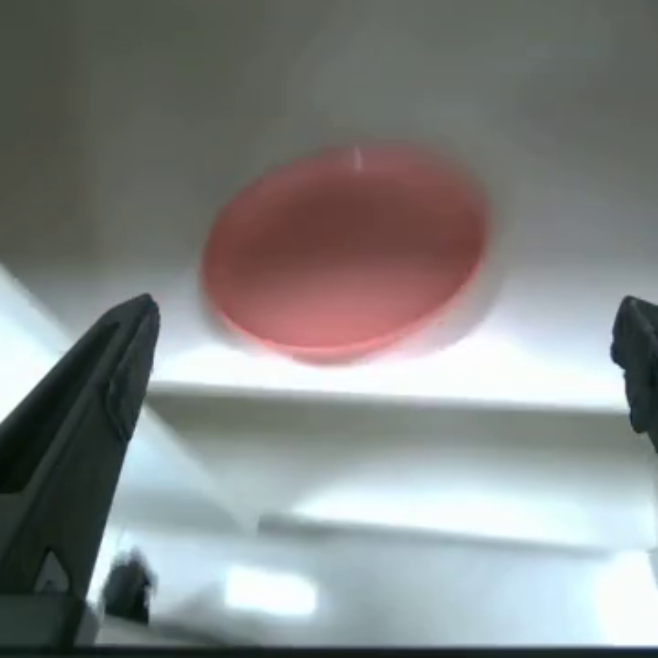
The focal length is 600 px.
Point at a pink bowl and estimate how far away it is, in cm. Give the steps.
Location: (344, 247)
Edges: (220, 313), (475, 185)
Apparent span = √((475 − 220)² + (313 − 185)²) = 285 px
Physical span ≈ 16.4 cm
Depth = focal length × physical span / apparent span = 600 × 16.4 / 285 = 34.5 cm
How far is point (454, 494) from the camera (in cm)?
56.0
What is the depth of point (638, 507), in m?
0.523
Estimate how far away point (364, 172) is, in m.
0.367
